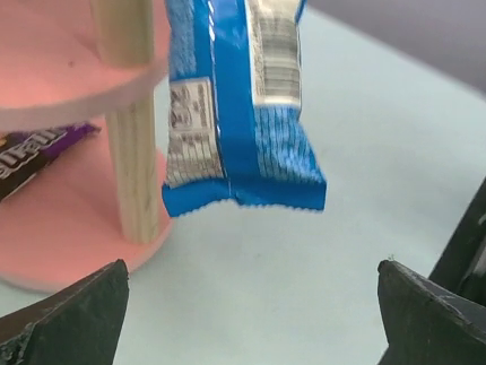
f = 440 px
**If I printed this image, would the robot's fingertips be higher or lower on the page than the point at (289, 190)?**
Lower.

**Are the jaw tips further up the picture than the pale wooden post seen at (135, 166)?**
No.

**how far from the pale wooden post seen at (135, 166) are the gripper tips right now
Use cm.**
About 17.1 cm.

